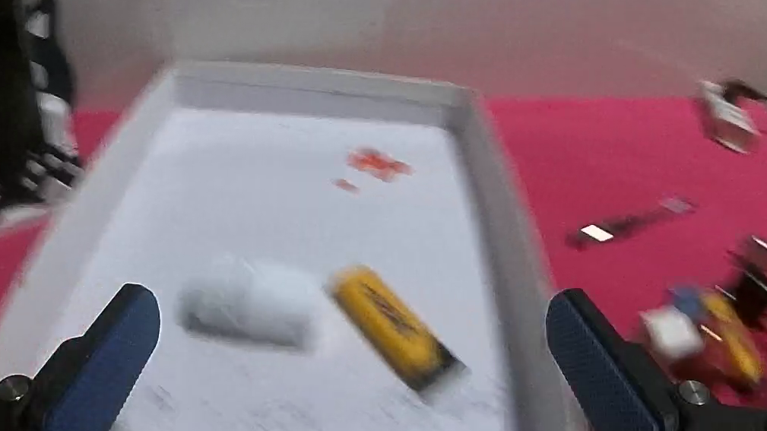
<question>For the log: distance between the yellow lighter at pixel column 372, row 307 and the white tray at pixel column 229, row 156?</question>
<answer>6.7 in</answer>
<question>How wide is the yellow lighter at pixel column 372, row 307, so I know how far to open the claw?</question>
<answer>1.0 in</answer>
